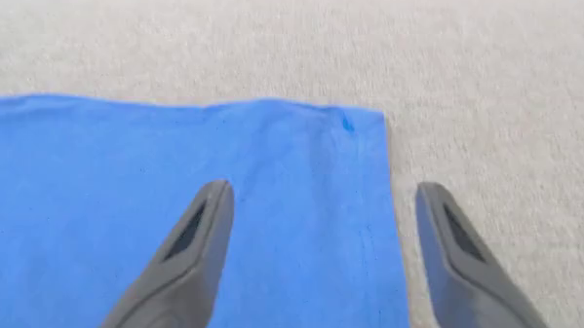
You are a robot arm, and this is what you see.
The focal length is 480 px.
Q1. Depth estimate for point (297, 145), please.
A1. I'd say 0.275 m.

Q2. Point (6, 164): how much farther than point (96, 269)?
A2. Estimated 0.048 m.

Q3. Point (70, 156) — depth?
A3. Point (70, 156) sits about 0.276 m away.

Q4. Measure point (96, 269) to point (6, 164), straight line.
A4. Approximately 0.095 m.

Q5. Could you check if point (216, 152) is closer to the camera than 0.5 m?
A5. Yep

